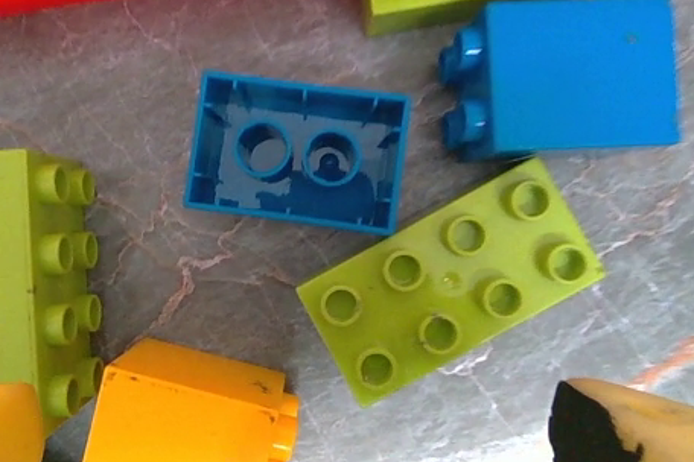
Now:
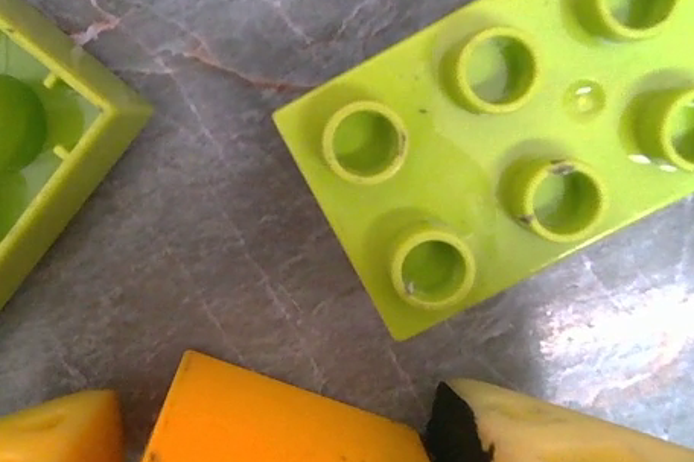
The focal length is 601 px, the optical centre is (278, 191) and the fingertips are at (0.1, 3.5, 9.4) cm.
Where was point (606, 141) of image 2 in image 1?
[460, 304]
